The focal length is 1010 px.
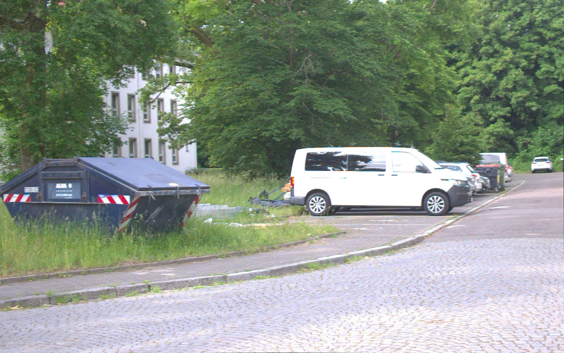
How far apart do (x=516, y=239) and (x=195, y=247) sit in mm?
6190

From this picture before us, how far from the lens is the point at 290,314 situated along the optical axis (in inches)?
395

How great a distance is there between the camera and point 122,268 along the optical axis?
14.9 metres

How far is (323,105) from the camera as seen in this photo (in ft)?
142

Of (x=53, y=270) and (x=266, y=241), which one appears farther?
(x=266, y=241)

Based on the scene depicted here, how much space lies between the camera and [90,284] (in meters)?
13.7

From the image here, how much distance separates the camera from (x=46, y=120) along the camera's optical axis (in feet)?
107

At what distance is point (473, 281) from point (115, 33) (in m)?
21.9

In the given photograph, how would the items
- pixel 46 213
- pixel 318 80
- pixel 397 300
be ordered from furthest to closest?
pixel 318 80
pixel 46 213
pixel 397 300

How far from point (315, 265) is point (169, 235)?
2.73 metres

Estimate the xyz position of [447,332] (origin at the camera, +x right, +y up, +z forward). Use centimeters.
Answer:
(144, -136, 867)

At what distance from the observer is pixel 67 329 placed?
9682 millimetres

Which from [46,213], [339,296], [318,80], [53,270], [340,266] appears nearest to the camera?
[339,296]

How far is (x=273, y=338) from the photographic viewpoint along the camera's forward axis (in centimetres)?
863

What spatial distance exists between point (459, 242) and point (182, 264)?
595 cm

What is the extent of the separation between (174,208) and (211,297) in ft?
16.2

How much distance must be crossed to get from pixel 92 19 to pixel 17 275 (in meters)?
18.6

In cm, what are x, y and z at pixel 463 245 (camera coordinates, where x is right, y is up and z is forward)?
(329, -130, 1807)

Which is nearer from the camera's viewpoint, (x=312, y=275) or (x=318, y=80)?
(x=312, y=275)

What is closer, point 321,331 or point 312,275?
point 321,331

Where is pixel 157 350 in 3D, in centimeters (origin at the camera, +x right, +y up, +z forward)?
(-103, -146, 838)

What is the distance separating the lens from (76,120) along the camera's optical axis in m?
34.1

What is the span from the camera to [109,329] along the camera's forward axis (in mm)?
9494
